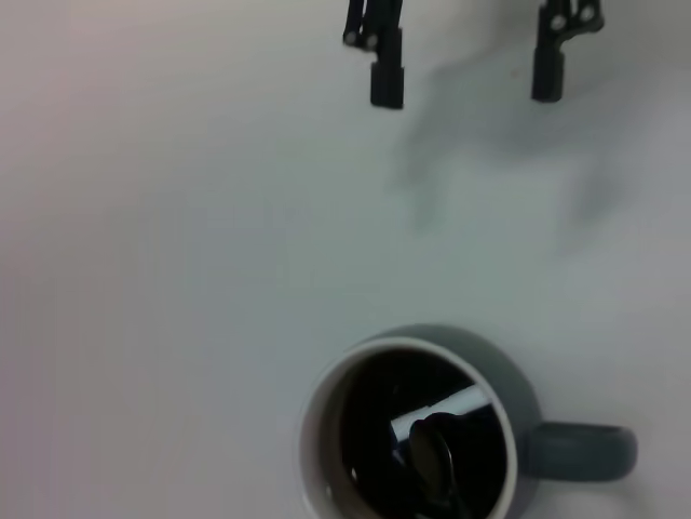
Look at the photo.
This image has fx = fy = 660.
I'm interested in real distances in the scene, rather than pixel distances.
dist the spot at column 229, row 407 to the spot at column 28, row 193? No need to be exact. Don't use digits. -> Seventeen centimetres
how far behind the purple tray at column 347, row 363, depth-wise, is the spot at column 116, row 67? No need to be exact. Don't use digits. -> Purple tray not found
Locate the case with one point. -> Case not visible
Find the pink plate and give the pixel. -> No pink plate in this image
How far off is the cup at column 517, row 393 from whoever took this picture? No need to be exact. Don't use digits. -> Twenty-six centimetres
